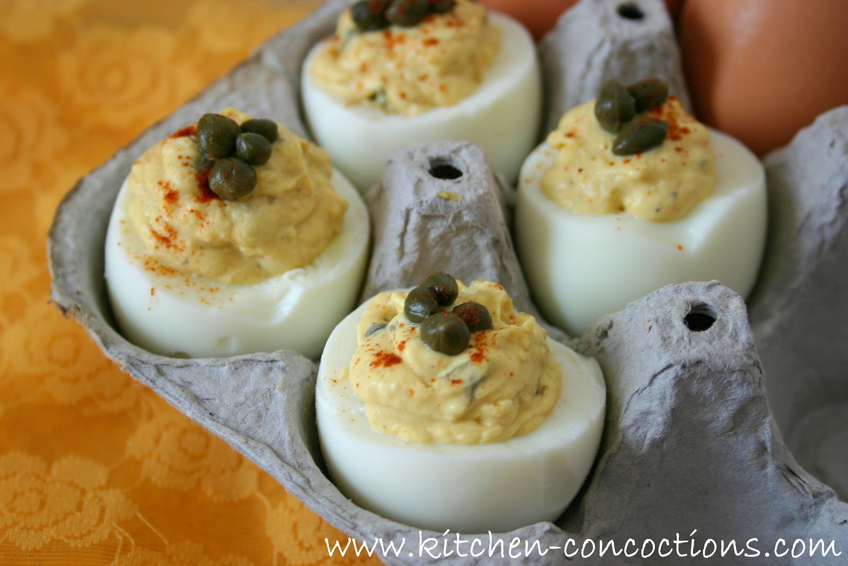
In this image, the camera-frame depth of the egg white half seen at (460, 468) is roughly 16.0 centimeters.
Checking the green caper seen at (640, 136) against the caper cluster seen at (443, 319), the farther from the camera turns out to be the green caper.
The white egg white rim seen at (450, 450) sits 16.1 centimeters from the camera.
